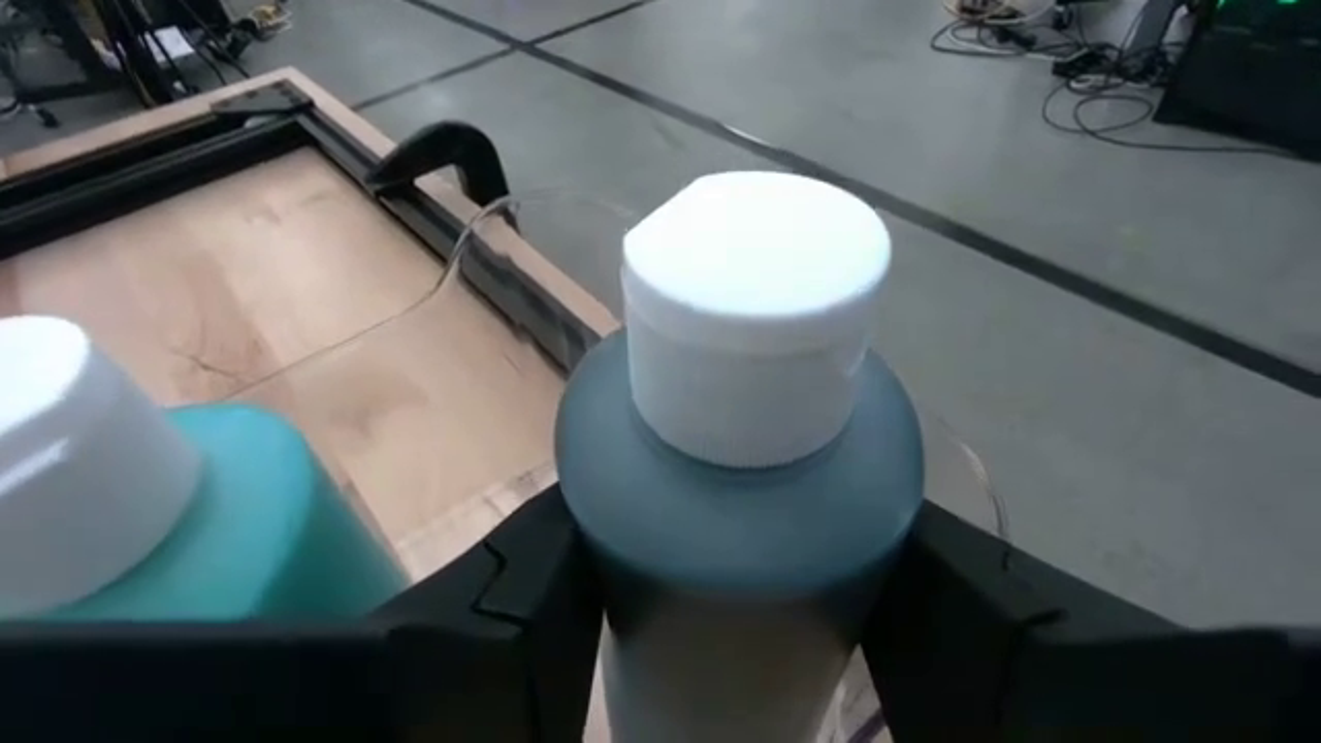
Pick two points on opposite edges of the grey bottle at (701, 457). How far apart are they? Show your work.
Actual size ≈ 4.5 cm
Edges: (556, 457), (921, 457)
Size in the image = 921 - 556 = 365 px
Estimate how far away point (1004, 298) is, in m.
1.591
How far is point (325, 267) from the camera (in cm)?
38.0
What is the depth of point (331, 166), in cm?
46.6
